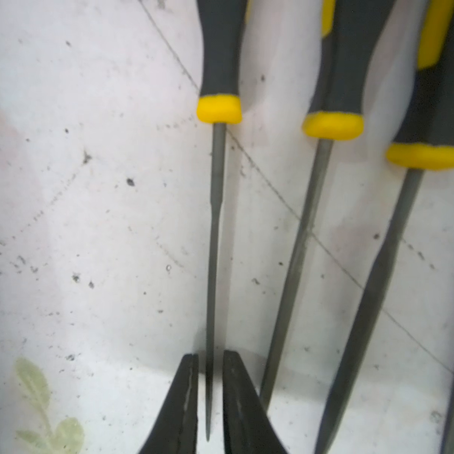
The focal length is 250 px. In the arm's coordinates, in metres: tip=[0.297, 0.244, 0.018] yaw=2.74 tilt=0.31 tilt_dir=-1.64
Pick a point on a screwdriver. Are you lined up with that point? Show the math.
Screwdriver: at (215, 196)
Where the gripper would land: (209, 363)
Error right in the image ≈ 0.002 m
Error up in the image ≈ 0.060 m
Image right, in the arm's axes = (cos(yaw), sin(yaw)) = (cos(2.74), sin(2.74)) = (-0.920, 0.391)
Image up, in the arm's axes = (-sin(yaw), cos(yaw)) = (-0.391, -0.920)
Move = error right × image right + error up × image up = 0.002 × (-0.920, 0.391) + 0.060 × (-0.391, -0.920) = (-0.025, -0.054) m
New position = tip + move = (0.297, 0.244) + (-0.025, -0.054) = (0.272, 0.190) m
Distance to move = √((-0.025)² + (-0.054)²) = 0.060 m
Lined up (within 0.02 m)? 0.060 ≥ 0.02, so no
